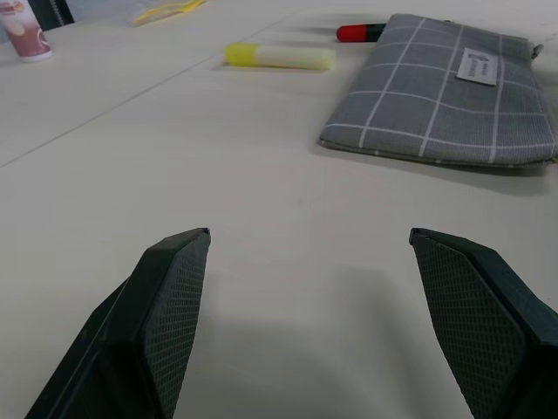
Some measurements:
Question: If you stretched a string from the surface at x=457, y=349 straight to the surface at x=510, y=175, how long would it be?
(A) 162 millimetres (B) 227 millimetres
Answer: A

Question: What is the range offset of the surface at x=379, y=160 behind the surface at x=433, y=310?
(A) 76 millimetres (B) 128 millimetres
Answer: B

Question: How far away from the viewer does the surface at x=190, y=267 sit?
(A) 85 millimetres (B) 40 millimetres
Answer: A

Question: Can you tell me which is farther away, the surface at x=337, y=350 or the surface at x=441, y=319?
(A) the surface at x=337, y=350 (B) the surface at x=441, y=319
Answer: A

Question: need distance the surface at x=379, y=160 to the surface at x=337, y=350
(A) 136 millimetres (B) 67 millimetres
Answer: A

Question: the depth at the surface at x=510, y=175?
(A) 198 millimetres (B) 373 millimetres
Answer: A

